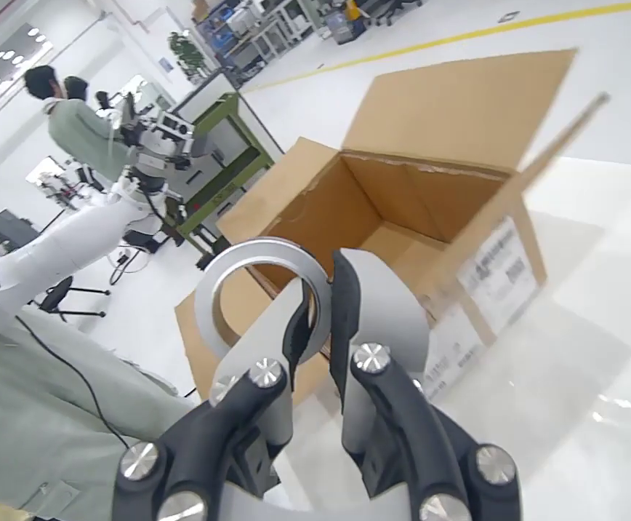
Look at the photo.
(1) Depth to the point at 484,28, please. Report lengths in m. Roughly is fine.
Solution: 2.32m
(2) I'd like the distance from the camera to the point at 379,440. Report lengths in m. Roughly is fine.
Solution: 0.08m
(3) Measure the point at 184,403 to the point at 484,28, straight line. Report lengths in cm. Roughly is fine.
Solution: 287cm
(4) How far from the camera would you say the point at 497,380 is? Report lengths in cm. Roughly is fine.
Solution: 35cm
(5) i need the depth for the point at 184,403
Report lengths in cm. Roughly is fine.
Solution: 86cm
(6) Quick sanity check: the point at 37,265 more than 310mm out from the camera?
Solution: Yep
